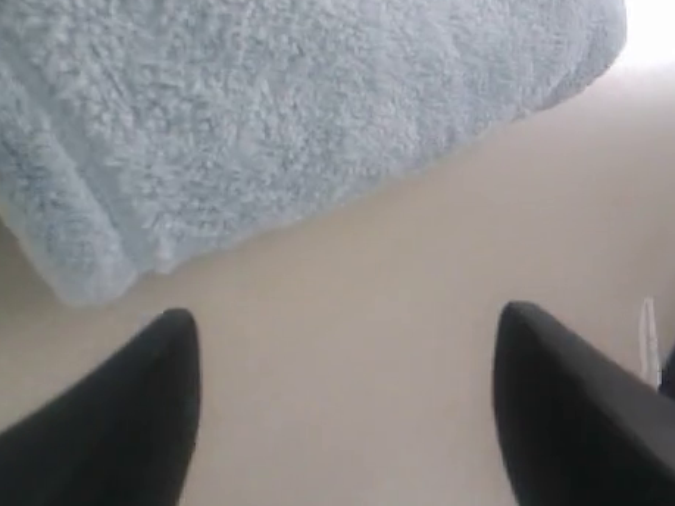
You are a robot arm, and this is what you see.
What distance separates point (558,308) from the towel at (233,55) (centimetres)? Reply in plain English.
Around 26.5 cm.
Is point (71,90) or point (9,378) the nearer one? Reply in plain English.
Point (71,90) is closest.
Estimate depth: point (605,165). Report lengths in centimetres. Reply in plain English.
That's 42.5 cm.
